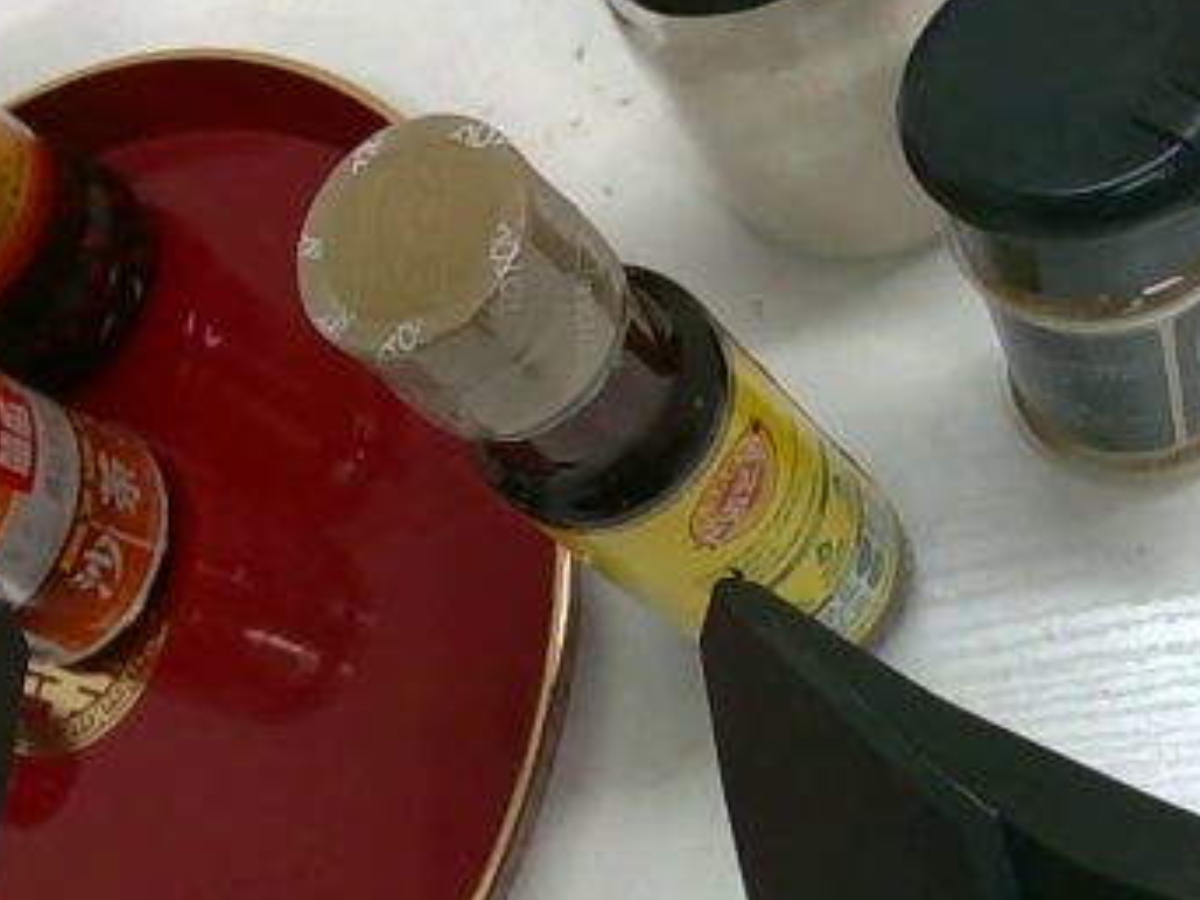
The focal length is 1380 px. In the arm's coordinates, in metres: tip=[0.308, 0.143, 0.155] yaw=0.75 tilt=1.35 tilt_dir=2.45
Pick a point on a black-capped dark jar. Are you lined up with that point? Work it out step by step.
Black-capped dark jar: at (1086, 96)
Going straight down, the gripper lands at: (758, 810)
Error right in the image ≈ 0.081 m
Error up in the image ≈ 0.057 m
Image right, in the arm's axes = (cos(yaw), sin(yaw)) = (cos(0.75), sin(0.75)) = (0.732, 0.682)
Image up, in the arm's axes = (-sin(yaw), cos(yaw)) = (-0.682, 0.732)
Move = error right × image right + error up × image up = 0.081 × (0.732, 0.682) + 0.057 × (-0.682, 0.732) = (0.020, 0.097) m
Target = tip + move = (0.308, 0.143) + (0.020, 0.097) = (0.328, 0.240) m
Length of the move = √(0.020² + 0.097²) = 0.099 m
Lined up (within 0.02 m)? 0.099 ≥ 0.02, so no
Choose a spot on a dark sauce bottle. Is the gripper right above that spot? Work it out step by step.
Dark sauce bottle: at (627, 428)
Going straight down, the gripper lands at: (758, 810)
Error right in the image ≈ 0.024 m (measured parallel to the ground, though from here the point appears left of the landing spot)
Error up in the image ≈ 0.026 m
Image right, in the arm's axes = (cos(yaw), sin(yaw)) = (cos(0.75), sin(0.75)) = (0.732, 0.682)
Image up, in the arm's axes = (-sin(yaw), cos(yaw)) = (-0.682, 0.732)
Move = error right × image right + error up × image up = 0.024 × (0.732, 0.682) + 0.026 × (-0.682, 0.732) = (0.000, 0.035) m
Target = tip + move = (0.308, 0.143) + (0.000, 0.035) = (0.308, 0.178) m
Length of the move = √(0.000² + 0.035²) = 0.035 m
Lined up (within 0.02 m)? 0.035 ≥ 0.02, so no
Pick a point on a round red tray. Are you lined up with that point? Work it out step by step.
Round red tray: at (271, 807)
Going straight down, the gripper lands at: (758, 810)
Error right in the image ≈ -0.108 m
Error up in the image ≈ 0.012 m
Image right, in the arm's axes = (cos(yaw), sin(yaw)) = (cos(0.75), sin(0.75)) = (0.732, 0.682)
Image up, in the arm's axes = (-sin(yaw), cos(yaw)) = (-0.682, 0.732)
Move = error right × image right + error up × image up = -0.108 × (0.732, 0.682) + 0.012 × (-0.682, 0.732) = (-0.087, -0.065) m
Target = tip + move = (0.308, 0.143) + (-0.087, -0.065) = (0.221, 0.078) m
Length of the move = √((-0.087)² + (-0.065)²) = 0.109 m
Lined up (within 0.02 m)? 0.109 ≥ 0.02, so no
